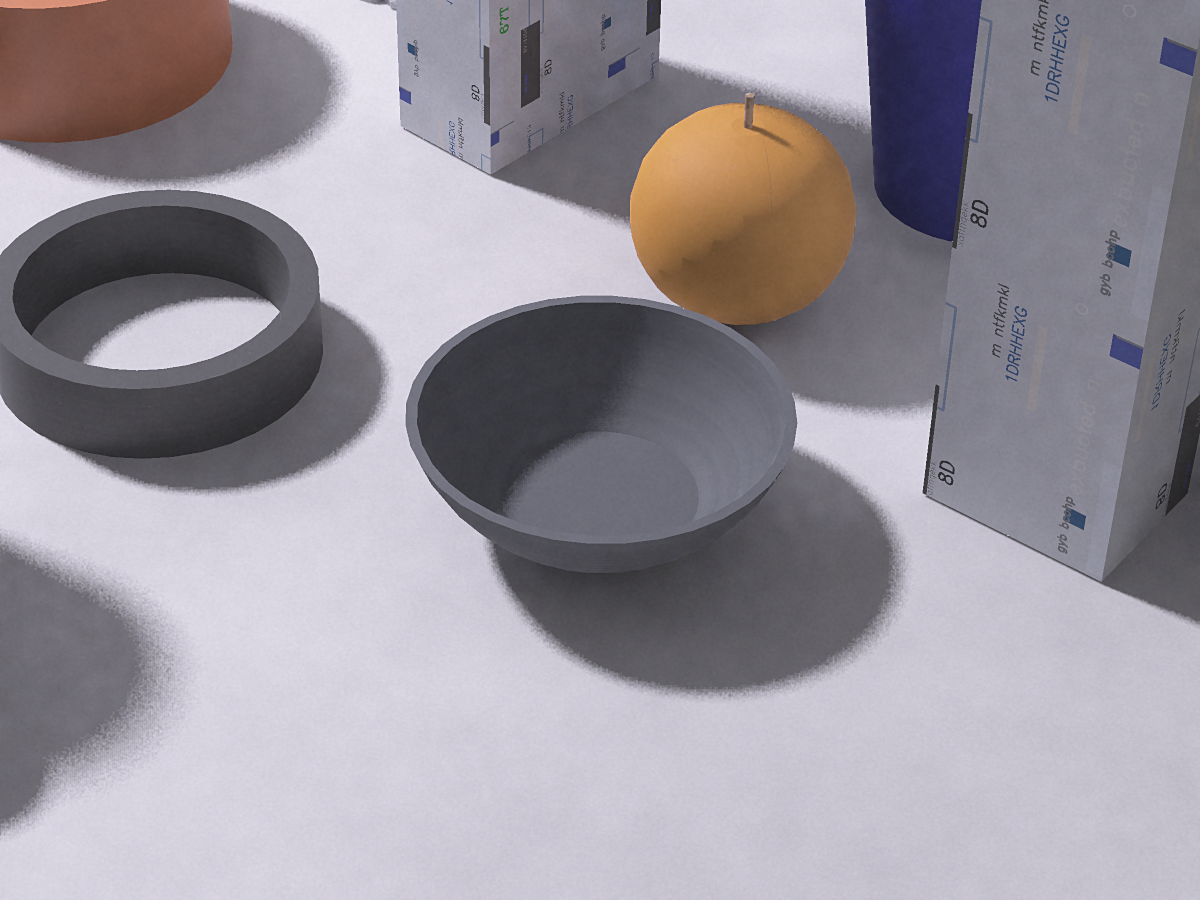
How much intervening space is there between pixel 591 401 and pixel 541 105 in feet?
0.452

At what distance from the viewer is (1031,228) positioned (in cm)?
67.0

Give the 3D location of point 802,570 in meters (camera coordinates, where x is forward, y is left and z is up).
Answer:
(0.718, -0.052, -0.031)

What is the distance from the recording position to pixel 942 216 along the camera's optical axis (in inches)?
32.49

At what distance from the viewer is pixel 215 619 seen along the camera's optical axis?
701 mm

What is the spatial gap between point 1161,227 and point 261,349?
0.802ft

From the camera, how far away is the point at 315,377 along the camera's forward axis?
77.6 centimetres

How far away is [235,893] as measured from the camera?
63.2 centimetres

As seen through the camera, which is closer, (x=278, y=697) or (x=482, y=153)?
(x=278, y=697)

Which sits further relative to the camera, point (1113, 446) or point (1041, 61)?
point (1113, 446)

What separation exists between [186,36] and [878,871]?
372 mm

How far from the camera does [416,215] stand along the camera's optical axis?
837 millimetres

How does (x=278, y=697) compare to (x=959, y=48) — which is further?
(x=959, y=48)

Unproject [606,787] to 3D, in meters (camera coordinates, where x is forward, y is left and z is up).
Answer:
(0.659, -0.002, -0.080)

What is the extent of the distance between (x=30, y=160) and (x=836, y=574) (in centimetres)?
29.9

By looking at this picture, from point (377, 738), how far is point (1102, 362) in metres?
0.198

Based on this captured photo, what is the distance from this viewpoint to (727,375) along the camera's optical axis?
74.3 cm

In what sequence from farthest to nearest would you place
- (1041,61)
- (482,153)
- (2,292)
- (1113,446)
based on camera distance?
1. (482,153)
2. (2,292)
3. (1113,446)
4. (1041,61)

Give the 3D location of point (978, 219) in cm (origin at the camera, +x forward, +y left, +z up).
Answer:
(67.9, -9.2, 5.6)

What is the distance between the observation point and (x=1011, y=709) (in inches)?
26.80

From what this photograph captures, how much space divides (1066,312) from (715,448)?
0.110m

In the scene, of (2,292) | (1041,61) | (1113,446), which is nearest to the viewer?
(1041,61)

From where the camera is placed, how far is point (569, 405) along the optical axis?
75.5 cm
